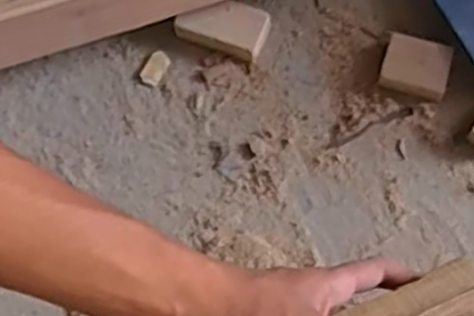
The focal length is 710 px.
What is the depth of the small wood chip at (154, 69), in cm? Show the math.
Opposite edges: (164, 51), (144, 84)
True span ≈ 3.2 cm
Span in the image = sqrt((164 - 144)^2 + (84 - 51)^2) = 39 px
Distance = focal length * true span / span in the image = 710 * 3.2 / 39 = 58.3 cm
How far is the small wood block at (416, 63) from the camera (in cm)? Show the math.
Opposite edges: (383, 58), (448, 76)
True span ≈ 5.5 cm
Span in the image = sqrt((448 - 383)^2 + (76 - 58)^2) = 67 px
Distance = focal length * true span / span in the image = 710 * 5.5 / 67 = 58.3 cm
